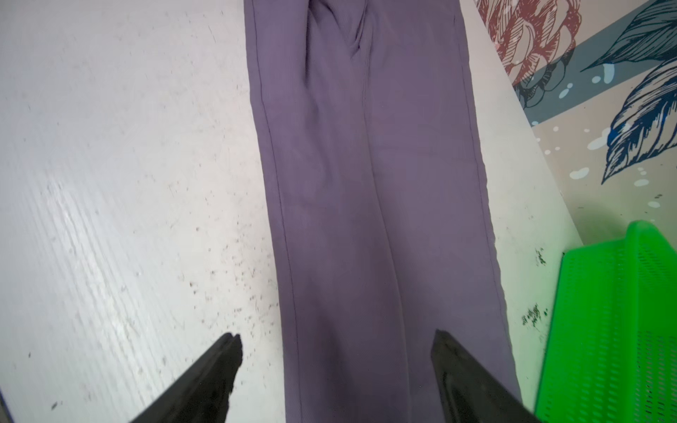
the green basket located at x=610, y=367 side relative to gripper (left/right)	right
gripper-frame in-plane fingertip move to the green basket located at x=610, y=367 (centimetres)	right 31.9, then down 19.0
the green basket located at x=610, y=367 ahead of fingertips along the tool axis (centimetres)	11.0
